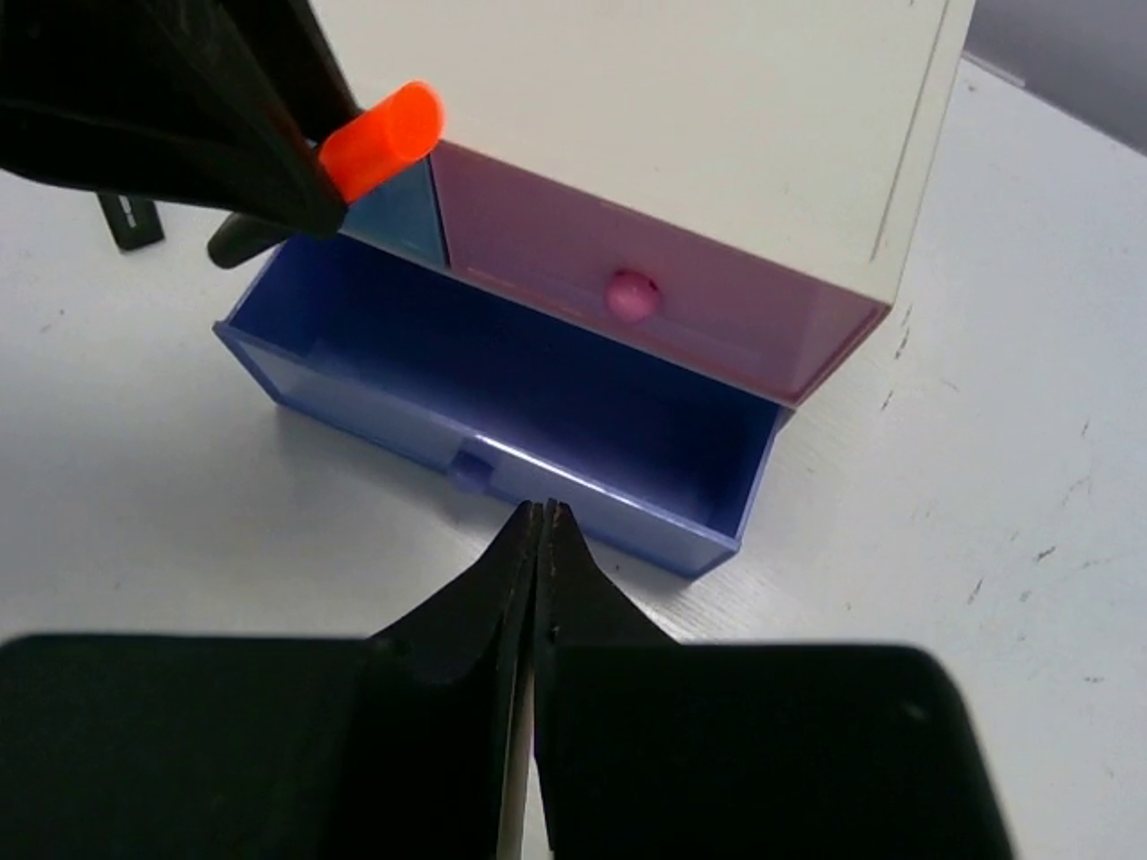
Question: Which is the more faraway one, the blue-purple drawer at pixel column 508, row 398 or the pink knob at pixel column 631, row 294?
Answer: the blue-purple drawer

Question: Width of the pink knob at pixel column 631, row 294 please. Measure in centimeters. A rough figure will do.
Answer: 2 cm

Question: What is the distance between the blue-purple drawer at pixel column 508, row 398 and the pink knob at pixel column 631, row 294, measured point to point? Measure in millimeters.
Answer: 131 mm

